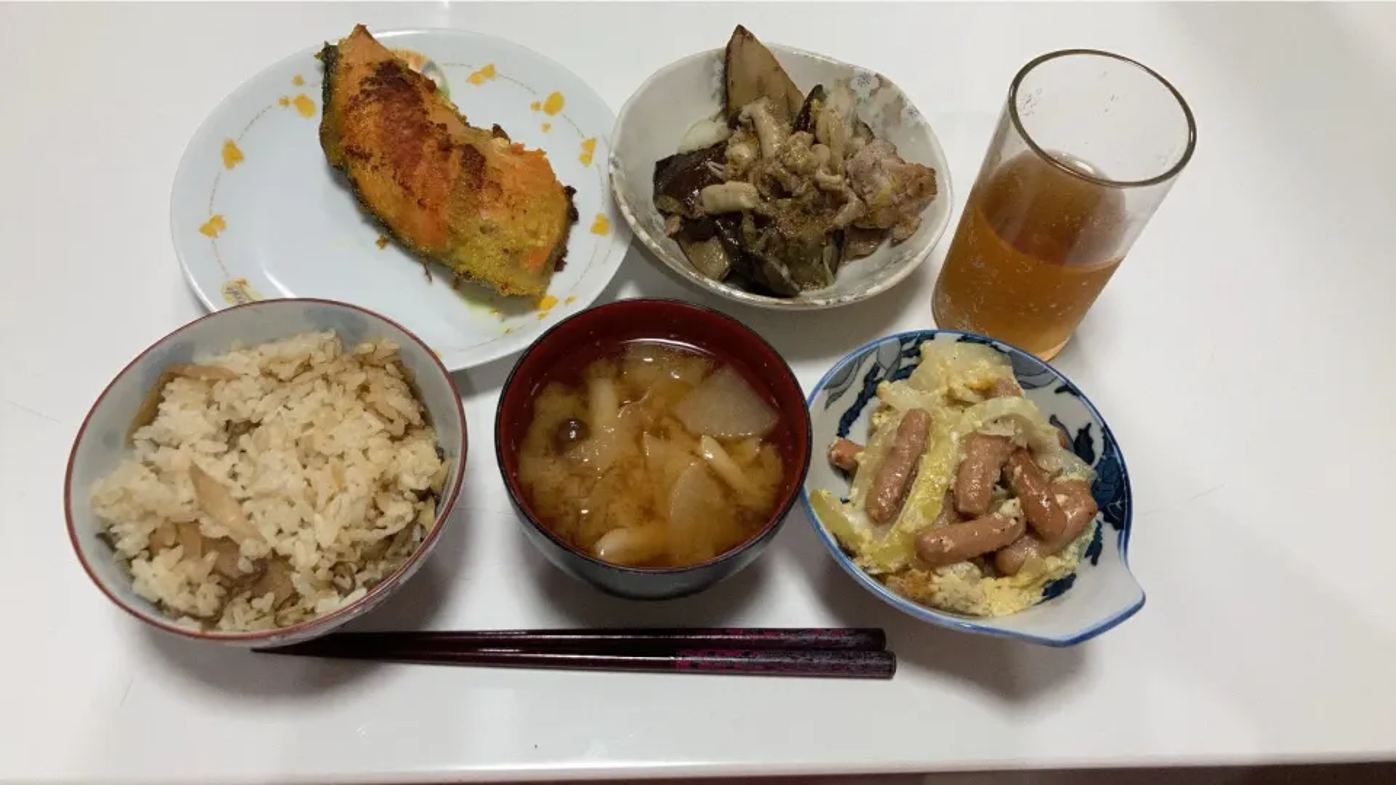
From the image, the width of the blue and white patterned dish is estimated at 129 millimeters.
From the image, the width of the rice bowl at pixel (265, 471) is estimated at 126 millimeters.
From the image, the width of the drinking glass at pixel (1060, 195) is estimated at 61 millimeters.
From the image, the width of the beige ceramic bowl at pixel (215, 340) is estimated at 128 millimeters.
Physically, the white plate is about 174 millimeters in length.
